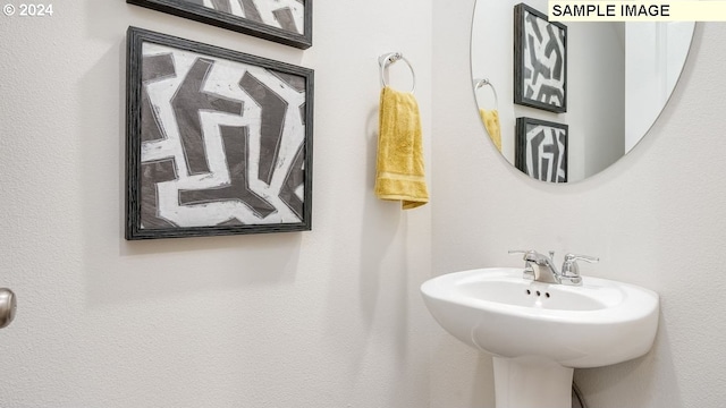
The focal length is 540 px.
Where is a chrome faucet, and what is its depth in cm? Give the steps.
Location: (549, 269)
Edge pixels: (509, 253), (599, 260)
Size in the image = √((599 − 509)² + (260 − 253)²) = 90 px
Real size ≈ 22.5 cm
Depth = focal length × real size ÷ size in the image = 540 × 22.5 ÷ 90 = 135.0 cm
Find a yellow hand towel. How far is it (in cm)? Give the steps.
Location: (401, 151)
Edge pixels: (396, 91), (404, 209)
Size in the image = √((404 − 396)² + (209 − 91)²) = 118 px
Real size ≈ 33.5 cm
Depth = focal length × real size ÷ size in the image = 540 × 33.5 ÷ 118 = 153.3 cm
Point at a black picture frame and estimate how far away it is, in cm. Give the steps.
Location: (216, 141)
Edge pixels: (132, 27), (281, 231)
Size in the image = √((281 − 132)² + (231 − 27)²) = 253 px
Real size ≈ 59.1 cm
Depth = focal length × real size ÷ size in the image = 540 × 59.1 ÷ 253 = 126.1 cm
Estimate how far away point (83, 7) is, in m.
1.11
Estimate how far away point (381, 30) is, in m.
1.60
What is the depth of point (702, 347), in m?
1.20
